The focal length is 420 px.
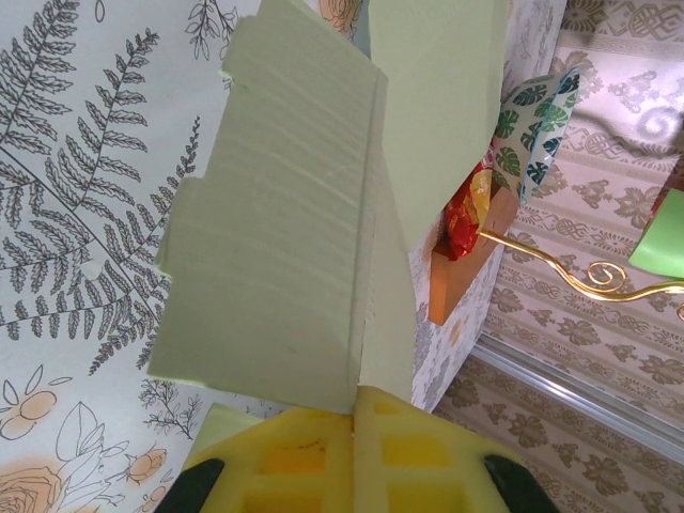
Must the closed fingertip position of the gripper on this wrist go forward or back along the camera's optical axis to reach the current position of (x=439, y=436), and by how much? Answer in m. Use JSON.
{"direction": "back", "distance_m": 0.024}

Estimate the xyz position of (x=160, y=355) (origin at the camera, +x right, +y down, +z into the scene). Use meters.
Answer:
(-0.032, 0.017, 0.071)

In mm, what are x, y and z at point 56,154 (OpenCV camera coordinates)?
(-78, -28, 111)

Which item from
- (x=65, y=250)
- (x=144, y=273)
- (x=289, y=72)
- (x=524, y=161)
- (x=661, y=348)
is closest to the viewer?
(x=289, y=72)

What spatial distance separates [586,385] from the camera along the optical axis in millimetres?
801

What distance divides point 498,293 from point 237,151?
78.6cm

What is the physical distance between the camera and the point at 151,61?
0.122m

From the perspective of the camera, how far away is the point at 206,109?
5.65 inches

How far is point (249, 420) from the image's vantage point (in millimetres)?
221

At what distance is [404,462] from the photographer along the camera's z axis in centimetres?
7.2

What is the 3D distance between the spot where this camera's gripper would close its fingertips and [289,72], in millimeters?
79

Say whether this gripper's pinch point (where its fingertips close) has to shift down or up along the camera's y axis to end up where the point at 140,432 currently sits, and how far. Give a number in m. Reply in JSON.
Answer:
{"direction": "down", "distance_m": 0.041}

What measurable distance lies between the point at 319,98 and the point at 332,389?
0.067m

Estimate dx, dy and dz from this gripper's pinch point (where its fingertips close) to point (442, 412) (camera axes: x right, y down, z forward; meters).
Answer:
(0.192, 0.273, 0.731)

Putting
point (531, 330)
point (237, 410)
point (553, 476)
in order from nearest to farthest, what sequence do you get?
point (237, 410) → point (553, 476) → point (531, 330)

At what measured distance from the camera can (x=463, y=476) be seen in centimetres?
5.8

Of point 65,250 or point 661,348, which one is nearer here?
point 65,250

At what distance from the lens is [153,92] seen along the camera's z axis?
126 millimetres

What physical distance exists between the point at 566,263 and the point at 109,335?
67.8 cm

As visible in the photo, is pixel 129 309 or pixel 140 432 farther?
pixel 140 432

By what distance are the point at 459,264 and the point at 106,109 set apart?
1.192 feet

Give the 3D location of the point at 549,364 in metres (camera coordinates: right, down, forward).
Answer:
(0.412, 0.218, 0.835)

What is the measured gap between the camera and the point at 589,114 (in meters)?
0.509

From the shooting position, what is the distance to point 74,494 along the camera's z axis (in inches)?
6.40

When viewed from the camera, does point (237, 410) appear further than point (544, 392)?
No
